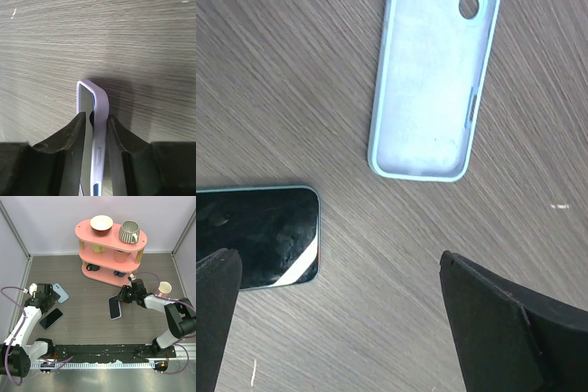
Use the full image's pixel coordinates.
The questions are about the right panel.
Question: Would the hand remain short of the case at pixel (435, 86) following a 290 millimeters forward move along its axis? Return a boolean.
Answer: False

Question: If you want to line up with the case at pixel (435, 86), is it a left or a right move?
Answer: Right.

